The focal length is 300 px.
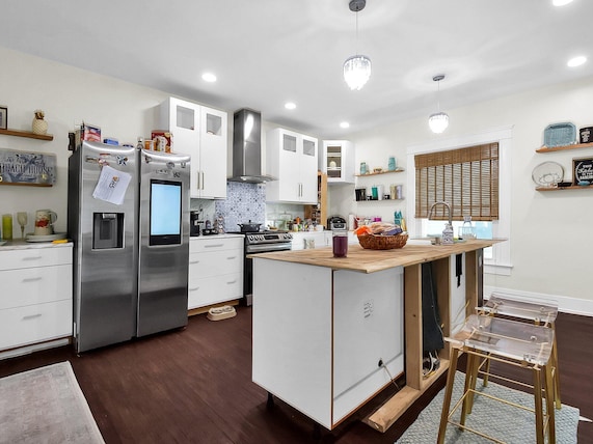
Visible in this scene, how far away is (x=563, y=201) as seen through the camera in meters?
3.68

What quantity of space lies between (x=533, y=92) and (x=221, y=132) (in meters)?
3.98

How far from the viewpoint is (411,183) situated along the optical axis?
4.97 m

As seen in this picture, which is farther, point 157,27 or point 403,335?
point 157,27

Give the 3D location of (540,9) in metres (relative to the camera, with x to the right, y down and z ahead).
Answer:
(1.88, -1.64, 2.39)

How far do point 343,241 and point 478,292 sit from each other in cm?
212

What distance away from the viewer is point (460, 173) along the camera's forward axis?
14.7ft

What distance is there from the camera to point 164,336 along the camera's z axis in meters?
2.96

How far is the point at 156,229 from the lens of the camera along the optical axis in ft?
9.70

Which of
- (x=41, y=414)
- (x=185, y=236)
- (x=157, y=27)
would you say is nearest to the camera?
(x=41, y=414)

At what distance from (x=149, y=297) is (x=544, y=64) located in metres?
4.68

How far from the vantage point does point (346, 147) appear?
5585 millimetres

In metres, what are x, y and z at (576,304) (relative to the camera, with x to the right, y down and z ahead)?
(3.25, 0.96, 3.60)

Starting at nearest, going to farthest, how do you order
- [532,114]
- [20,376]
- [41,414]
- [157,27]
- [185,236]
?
[41,414]
[20,376]
[157,27]
[185,236]
[532,114]

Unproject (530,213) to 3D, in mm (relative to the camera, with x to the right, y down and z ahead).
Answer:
(2940, -111, 3894)

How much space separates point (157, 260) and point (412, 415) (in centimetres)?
246

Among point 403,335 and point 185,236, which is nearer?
point 403,335

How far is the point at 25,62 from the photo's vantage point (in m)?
2.94

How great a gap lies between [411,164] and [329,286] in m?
4.11

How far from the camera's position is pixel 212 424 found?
1.67 metres

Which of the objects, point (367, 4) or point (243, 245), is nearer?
point (367, 4)

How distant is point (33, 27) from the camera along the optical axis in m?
2.55

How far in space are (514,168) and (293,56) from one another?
3.15 metres
